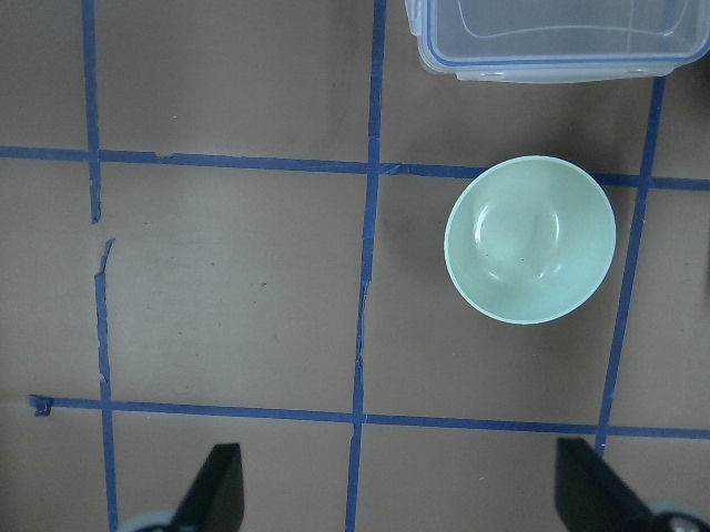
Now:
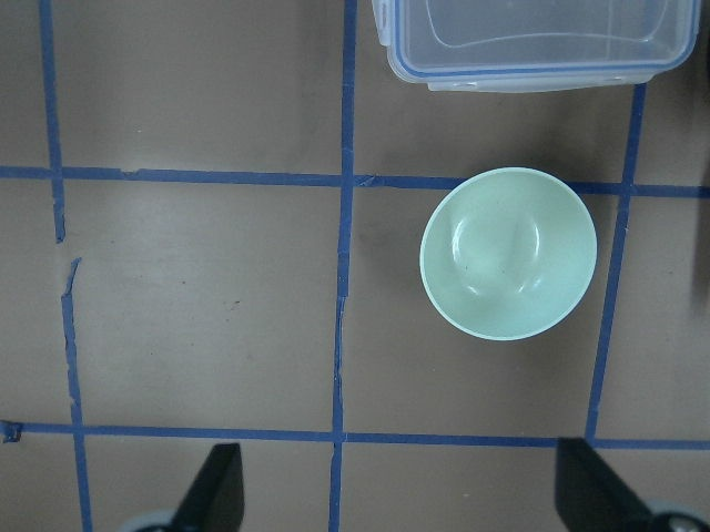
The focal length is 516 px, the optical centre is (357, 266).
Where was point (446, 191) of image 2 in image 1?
[469, 179]
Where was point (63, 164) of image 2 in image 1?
[101, 147]
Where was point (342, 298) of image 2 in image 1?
[365, 282]
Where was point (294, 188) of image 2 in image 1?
[322, 175]
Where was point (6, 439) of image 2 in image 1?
[36, 413]
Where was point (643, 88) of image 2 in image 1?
[663, 81]
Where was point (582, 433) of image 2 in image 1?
[597, 420]
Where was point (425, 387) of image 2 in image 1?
[444, 371]
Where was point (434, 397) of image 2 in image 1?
[452, 381]
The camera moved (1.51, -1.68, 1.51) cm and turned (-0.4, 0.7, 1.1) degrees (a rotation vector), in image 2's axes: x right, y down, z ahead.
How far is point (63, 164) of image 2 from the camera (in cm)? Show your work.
Same point in image 1: (101, 147)
Lens distortion: small
Corrected for the turn = (101, 147) rotated by (0.4, -0.7, -1.1) degrees = (90, 147)
Parallax in x = 90 - 63 = 27 px
Pixels from centre = 90 - 357 = -267 px
Depth = (focal length · move right - pixels from centre · move ahead) / parallax = (516 · 1.51 - (-267) · 1.51) / 27 = (779.16 - (-403.17)) / 27 = 1182.33 / 27 = 43.8 cm
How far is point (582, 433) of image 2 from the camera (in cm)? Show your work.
Same point in image 1: (597, 420)
Lens distortion: small
Corrected for the turn = (597, 420) rotated by (0.4, -0.7, -1.1) degrees = (592, 411)
Parallax in y = 411 - 433 = -22 px
Pixels from centre = 411 - 266 = 145 px
Depth = (focal length · move down - pixels from centre · move ahead) / parallax = (516 · (-1.68) - 145 · 1.51) / (-22) = (-866.88 - 218.95) / (-22) = -1085.83 / (-22) = 49.4 cm
